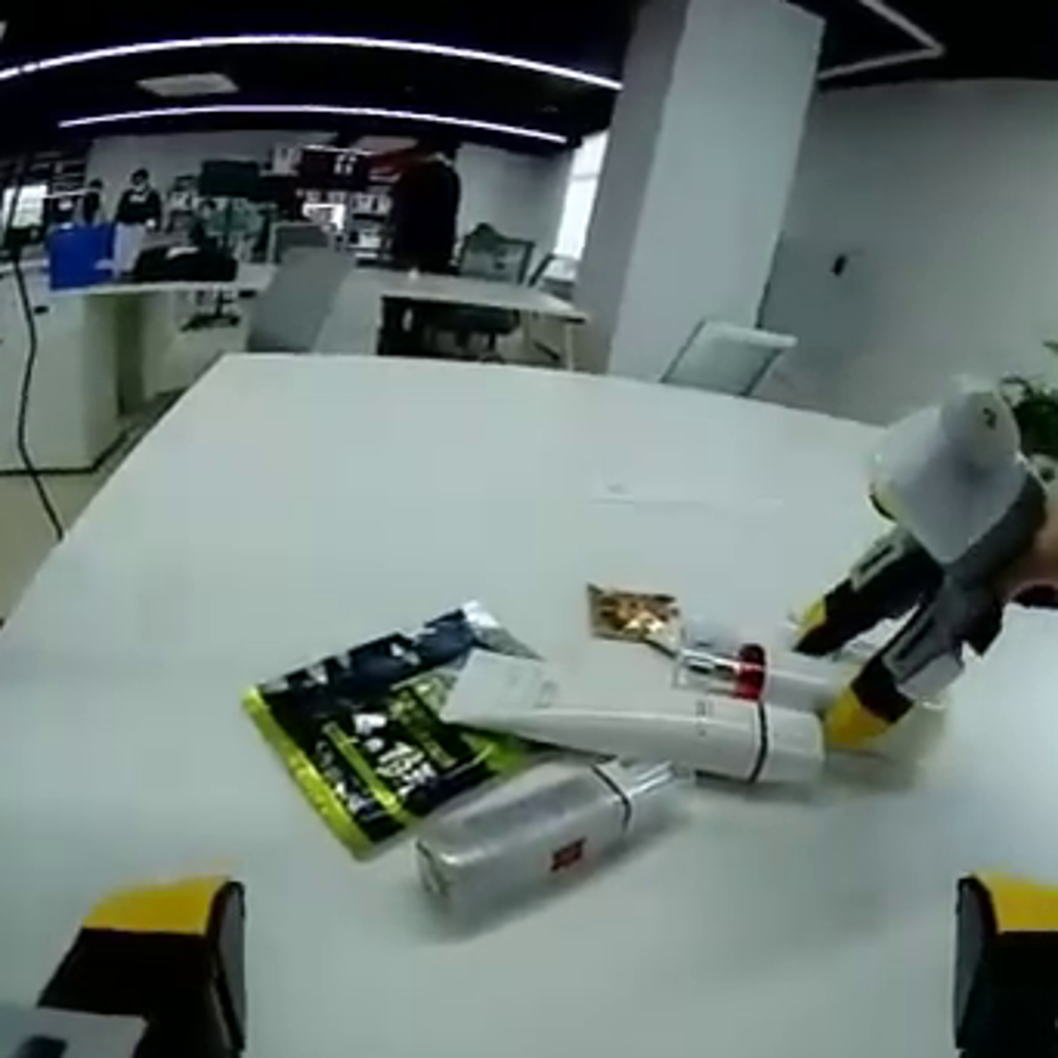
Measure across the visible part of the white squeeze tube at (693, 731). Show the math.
True span: about 18.7 cm
Opposite edges: (457, 687), (822, 755)
Span in the image = sqrt((822 - 457)^2 + (755 - 687)^2) = 371 px
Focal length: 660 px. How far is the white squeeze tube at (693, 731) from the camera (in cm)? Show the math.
Distance = focal length * true span / span in the image = 660 * 18.7 / 371 = 33.3 cm
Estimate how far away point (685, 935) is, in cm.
23.4
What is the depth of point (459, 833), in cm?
22.5
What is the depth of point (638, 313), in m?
2.833
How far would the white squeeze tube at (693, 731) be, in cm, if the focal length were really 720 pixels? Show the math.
Distance = focal length * true span / span in the image = 720 * 18.7 / 371 = 36.3 cm
